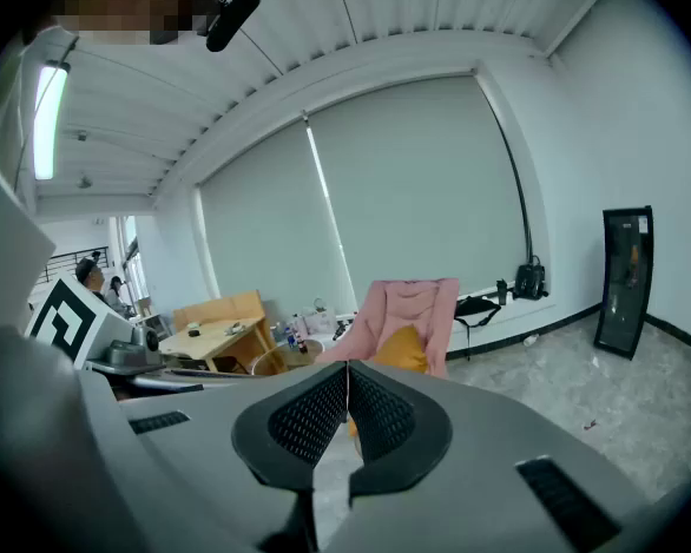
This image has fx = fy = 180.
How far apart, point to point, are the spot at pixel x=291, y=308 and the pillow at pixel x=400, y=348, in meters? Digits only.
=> 1.45
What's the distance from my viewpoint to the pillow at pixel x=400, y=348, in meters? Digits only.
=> 0.63
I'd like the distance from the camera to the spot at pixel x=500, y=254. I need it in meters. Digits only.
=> 1.24
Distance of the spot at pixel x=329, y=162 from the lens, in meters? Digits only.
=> 1.42
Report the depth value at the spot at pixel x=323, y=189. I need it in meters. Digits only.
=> 1.49
